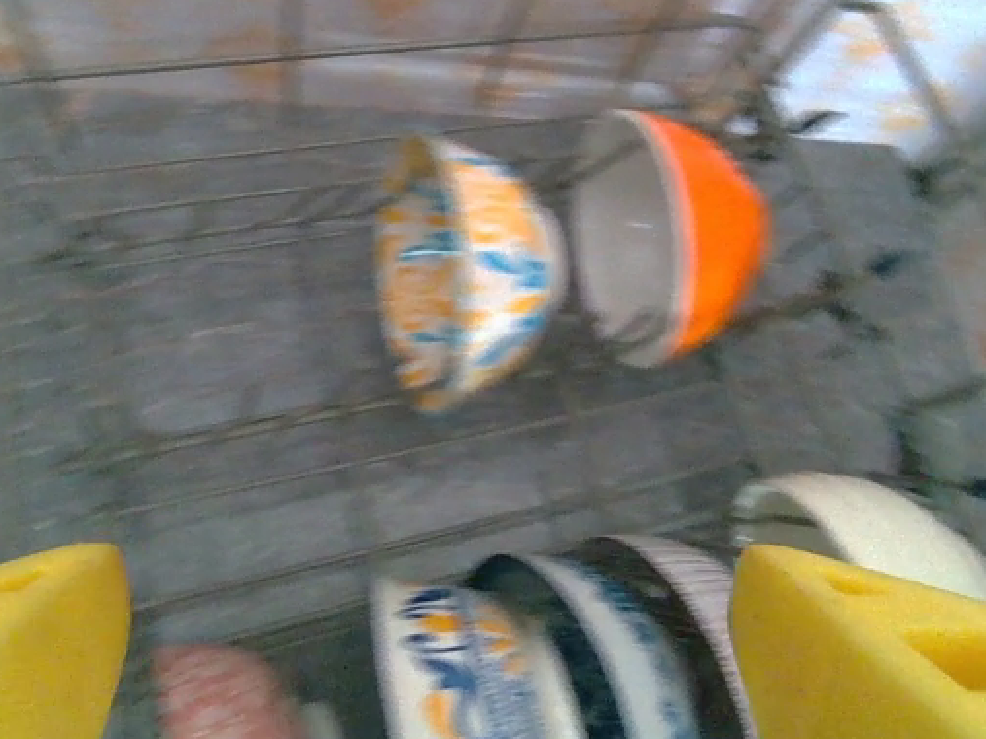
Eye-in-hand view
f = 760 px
> What is the fingertip distance to the blue-and-white bowl @ [452, 671]? Answer in a sentence.
From the end effector fingertips to the blue-and-white bowl @ [452, 671] it is 16.4 centimetres.
> In the photo, does the orange bowl @ [683, 232] appear to the left of the hand? (yes/no)
no
> How much should the end effector move right or left, up or down, and forward or back to get to the pinkish bowl @ [218, 706]? Answer in a sentence.
Reaching the pinkish bowl @ [218, 706] means the fingers travel 6.6 centimetres to the left, 14.3 centimetres down and 8.5 centimetres forward.
> How far left or right should I steer the arm to line up with the cream bowl @ [870, 526]? Answer in a sentence.
Taken left-right from the claw, the cream bowl @ [870, 526] is located 15.9 centimetres to the right.
> After going 20 centimetres forward, am I still short of the cream bowl @ [870, 526]? (yes/no)
no
